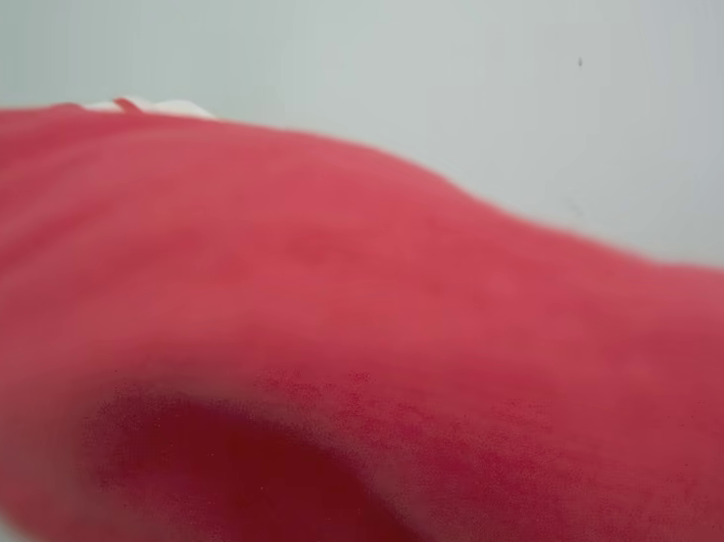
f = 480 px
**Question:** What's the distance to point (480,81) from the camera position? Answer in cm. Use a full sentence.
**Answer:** Measured from the camera, point (480,81) is 54.7 cm away.

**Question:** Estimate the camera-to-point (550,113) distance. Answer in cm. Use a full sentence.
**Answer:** Point (550,113) has a depth from the camera of 54.0 cm.

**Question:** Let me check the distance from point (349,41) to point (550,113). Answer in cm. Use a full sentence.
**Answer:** The direct distance between point (349,41) and point (550,113) works out to 24.7 cm.

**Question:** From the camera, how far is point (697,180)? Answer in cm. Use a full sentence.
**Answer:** Relative to the camera, point (697,180) sits at a depth of 52.3 cm.

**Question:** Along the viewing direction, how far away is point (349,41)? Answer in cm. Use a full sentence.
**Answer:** The distance from the camera to point (349,41) is 57.1 cm.

